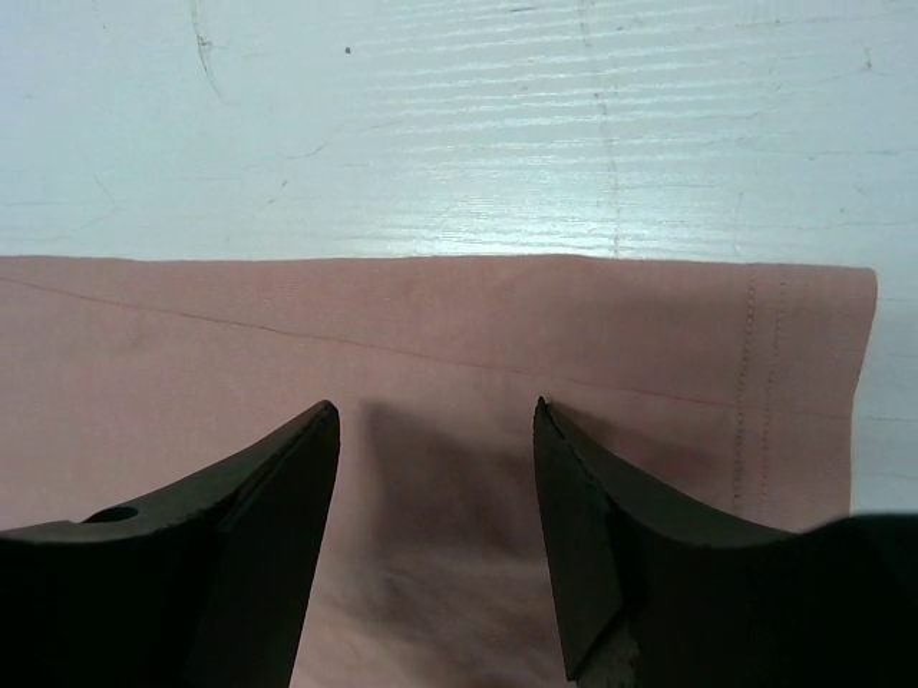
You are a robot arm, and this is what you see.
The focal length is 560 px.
Input: How far does the pink cloth @ (712, 373) sit to either side of the jaws?
A) left: 72 mm
B) right: 72 mm
Output: B) right: 72 mm
